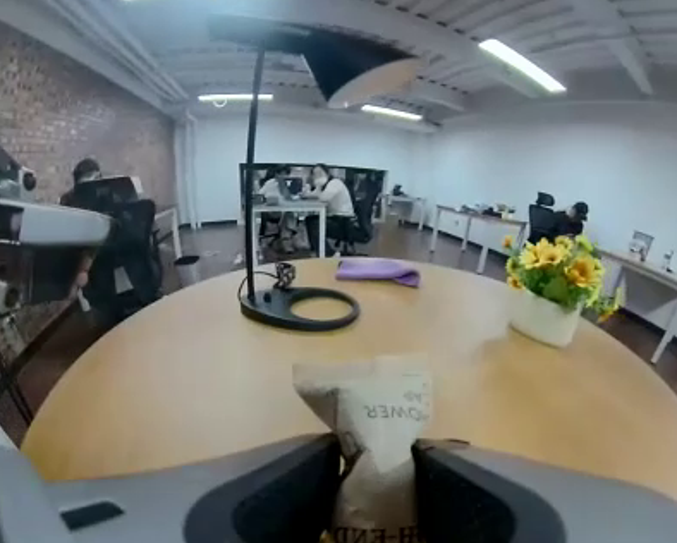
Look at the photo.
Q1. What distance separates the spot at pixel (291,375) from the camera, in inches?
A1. The spot at pixel (291,375) sits about 11.6 in away.

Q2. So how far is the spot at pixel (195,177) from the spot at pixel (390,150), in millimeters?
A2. Best guess: 4439 mm.

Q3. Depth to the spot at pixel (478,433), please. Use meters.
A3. That's 0.199 m.

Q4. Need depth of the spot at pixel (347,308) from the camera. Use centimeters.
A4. About 46.0 cm from the camera.

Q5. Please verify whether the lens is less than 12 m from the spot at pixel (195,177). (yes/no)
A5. yes

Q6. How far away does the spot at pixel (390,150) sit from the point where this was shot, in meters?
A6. 5.918 m or so.

